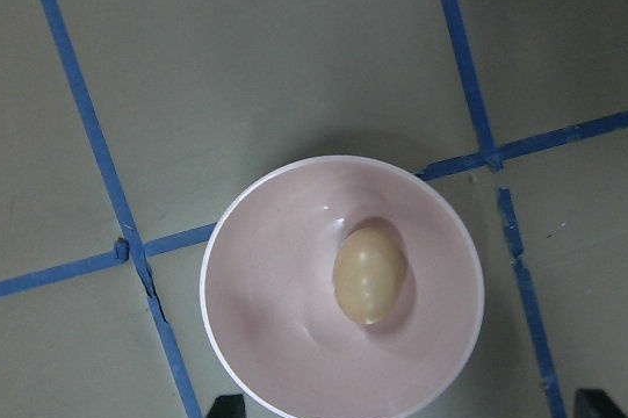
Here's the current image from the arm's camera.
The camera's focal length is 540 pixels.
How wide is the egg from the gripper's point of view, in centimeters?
Close to 4 cm.
